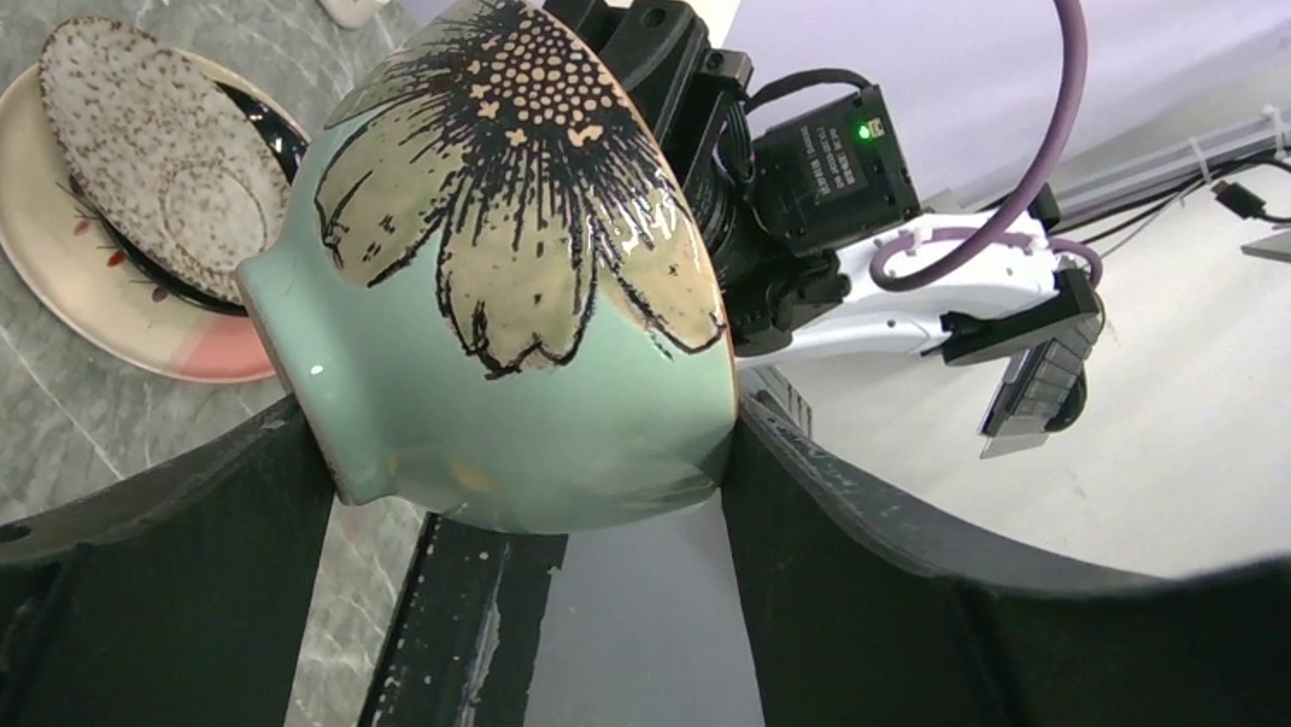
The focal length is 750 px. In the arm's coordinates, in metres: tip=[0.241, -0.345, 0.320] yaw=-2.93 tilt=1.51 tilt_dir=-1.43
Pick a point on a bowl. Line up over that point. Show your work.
Bowl: pixel (525, 296)
Where the gripper would land: (34, 618)
Offset right in the image: about -0.030 m (as if seen from straight overhead; perspective puts the point's pixel right of the landing spot)
Offset up in the image: about -0.002 m
Image right, in the arm's axes = (cos(yaw), sin(yaw)) = (cos(-2.93), sin(-2.93)) = (-0.978, -0.210)
Image up, in the arm's axes = (-sin(yaw), cos(yaw)) = (0.210, -0.978)
Move = offset right * image right + offset up * image up = -0.030 * (-0.978, -0.210) + (-0.002) * (0.210, -0.978) = (0.029, 0.008) m
Goal = tip + move = (0.241, -0.345) + (0.029, 0.008) = (0.270, -0.337) m
Length of the move = sqrt(0.029^2 + 0.008^2) = 0.030 m
Lined up already (within 0.02 m)? 0.030 >= 0.02, so no
